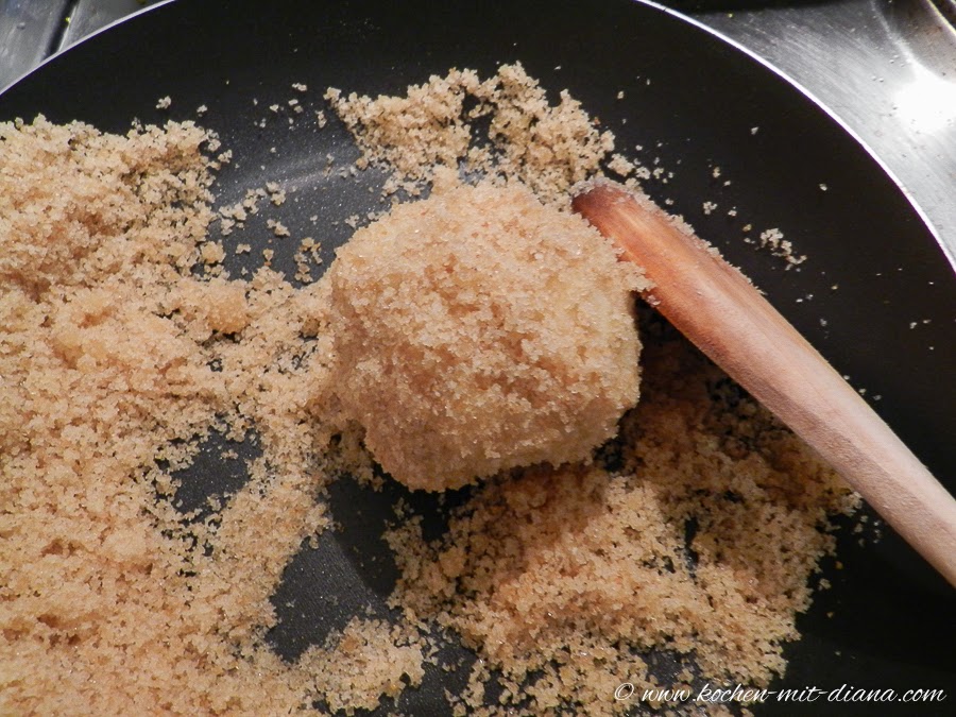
distance from camera to the breadcrumb-coated dumpling?
Options: 7 inches | 2 inches | 4 inches | 1 inch
7 inches
